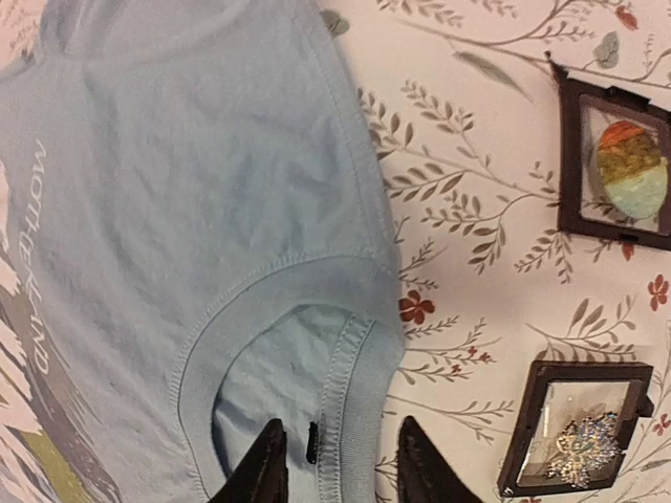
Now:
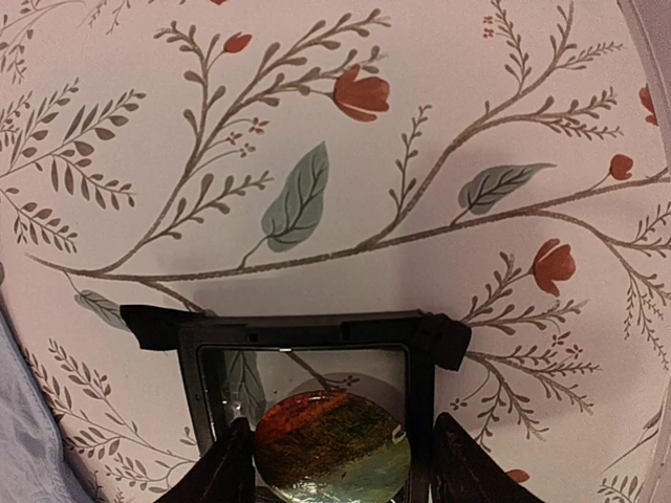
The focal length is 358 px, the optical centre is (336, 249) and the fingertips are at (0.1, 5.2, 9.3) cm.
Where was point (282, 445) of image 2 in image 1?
[616, 149]
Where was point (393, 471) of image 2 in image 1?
[662, 185]
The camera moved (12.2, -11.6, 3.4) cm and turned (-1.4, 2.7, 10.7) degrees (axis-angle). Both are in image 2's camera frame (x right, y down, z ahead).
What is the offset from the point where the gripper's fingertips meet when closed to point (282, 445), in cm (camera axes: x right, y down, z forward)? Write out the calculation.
Match in image 1: (616, 149)
Lens distortion: too large to triangulate
Depth by eye ~ 8.2 cm
Right of the camera ~ -1.4 cm
Down from the camera ~ 5.0 cm
Offset = (right, down, depth) - fingertips = (-1.4, 5.0, 8.2) - (0.1, 5.2, 9.3) = (-1.5, -0.2, -1.1) cm
Would closing now pinch that exact spot? yes
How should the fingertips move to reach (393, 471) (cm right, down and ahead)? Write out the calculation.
Match in image 1: (662, 185)
Lens distortion: too large to triangulate
Depth by eye ~ 8.1 cm
Right of the camera ~ 1.5 cm
Down from the camera ~ 5.8 cm
Offset = (right, down, depth) - fingertips = (1.5, 5.8, 8.1) - (0.1, 5.2, 9.3) = (1.4, 0.6, -1.2) cm
Would closing now pinch that exact spot? yes
